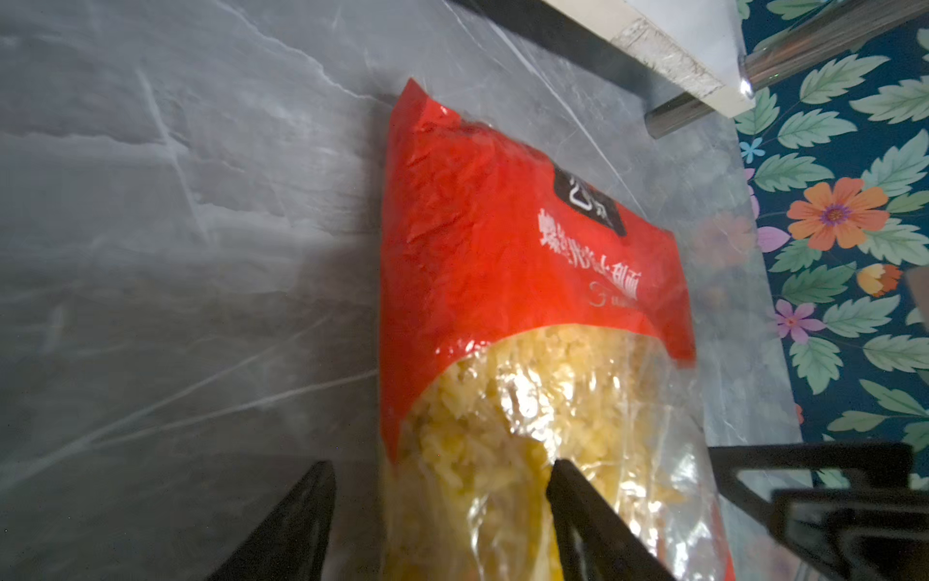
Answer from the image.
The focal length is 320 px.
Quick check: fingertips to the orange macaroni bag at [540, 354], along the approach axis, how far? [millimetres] ~17mm
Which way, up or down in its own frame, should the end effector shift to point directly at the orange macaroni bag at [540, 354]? up
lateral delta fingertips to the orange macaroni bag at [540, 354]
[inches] right 1.1in
